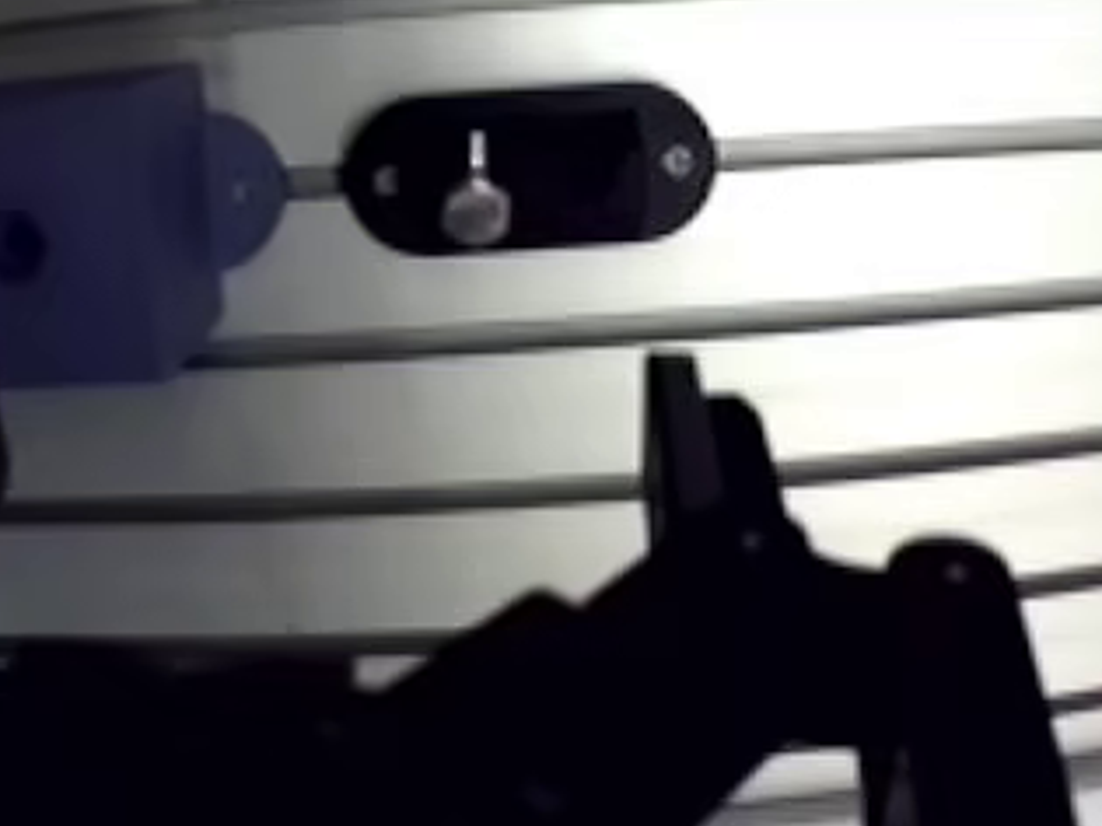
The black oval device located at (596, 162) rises 0.05 m from the table.
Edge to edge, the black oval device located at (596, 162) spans 0.04 m.
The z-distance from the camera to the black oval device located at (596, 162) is 0.36 m.
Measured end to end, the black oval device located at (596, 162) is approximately 0.11 m.
